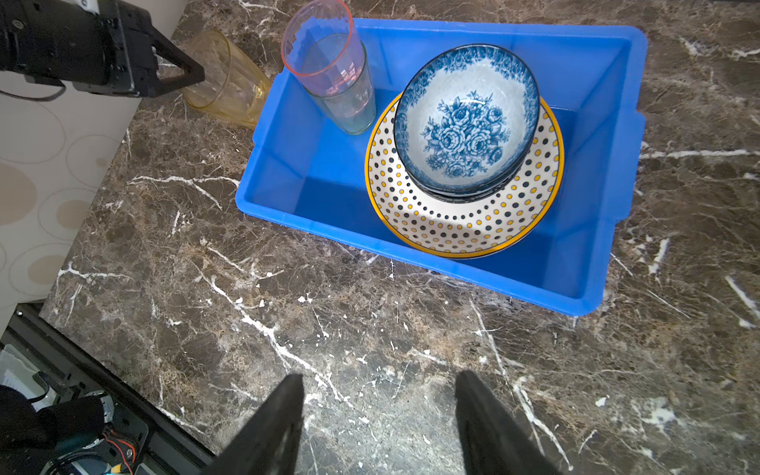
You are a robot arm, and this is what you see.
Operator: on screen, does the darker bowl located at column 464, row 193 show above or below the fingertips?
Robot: above
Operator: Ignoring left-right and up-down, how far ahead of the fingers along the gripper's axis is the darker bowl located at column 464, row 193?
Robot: approximately 15.9 cm
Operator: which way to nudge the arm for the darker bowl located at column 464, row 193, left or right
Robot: right
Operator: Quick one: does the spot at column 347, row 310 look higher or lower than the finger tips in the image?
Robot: higher
